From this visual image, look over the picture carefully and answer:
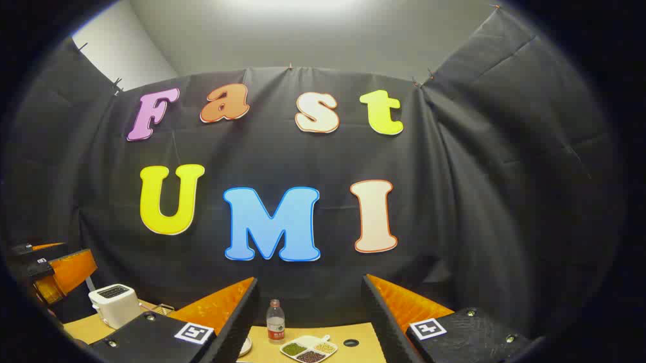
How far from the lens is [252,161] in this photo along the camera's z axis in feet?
2.44

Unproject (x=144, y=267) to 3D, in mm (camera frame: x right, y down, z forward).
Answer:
(-738, 396, 536)

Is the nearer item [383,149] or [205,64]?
[383,149]

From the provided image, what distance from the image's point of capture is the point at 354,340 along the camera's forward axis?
0.52 meters

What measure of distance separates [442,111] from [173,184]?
120.7 cm

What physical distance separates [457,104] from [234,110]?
0.98 m

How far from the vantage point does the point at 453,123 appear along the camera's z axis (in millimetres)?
736

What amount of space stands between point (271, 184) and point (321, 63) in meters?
2.21

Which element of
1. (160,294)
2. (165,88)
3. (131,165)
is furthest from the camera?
(165,88)

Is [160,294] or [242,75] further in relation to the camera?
[242,75]

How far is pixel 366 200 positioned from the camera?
29.77 inches

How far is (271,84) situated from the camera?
83.5cm

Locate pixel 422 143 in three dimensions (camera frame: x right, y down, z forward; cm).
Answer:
(45.0, -19.5, 83.3)

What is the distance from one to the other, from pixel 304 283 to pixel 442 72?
4.230ft

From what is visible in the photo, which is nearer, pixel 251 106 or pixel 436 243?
pixel 436 243

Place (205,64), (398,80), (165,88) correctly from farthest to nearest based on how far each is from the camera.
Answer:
1. (205,64)
2. (398,80)
3. (165,88)

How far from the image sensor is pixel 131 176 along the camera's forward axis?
594mm

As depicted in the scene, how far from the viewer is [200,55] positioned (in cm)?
168.6

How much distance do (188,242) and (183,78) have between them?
0.93 meters

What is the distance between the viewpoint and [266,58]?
79.44 inches

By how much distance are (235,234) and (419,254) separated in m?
0.72

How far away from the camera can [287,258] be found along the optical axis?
679 millimetres

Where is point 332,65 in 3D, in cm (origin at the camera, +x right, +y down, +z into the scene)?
(15.8, -163.8, 217.6)
